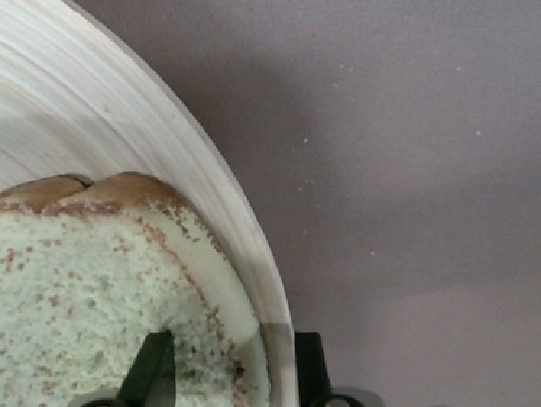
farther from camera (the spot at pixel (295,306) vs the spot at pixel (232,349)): the spot at pixel (295,306)
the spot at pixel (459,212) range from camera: 20cm
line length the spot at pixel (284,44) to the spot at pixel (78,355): 12cm
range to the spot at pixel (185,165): 16cm
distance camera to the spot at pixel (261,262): 17cm
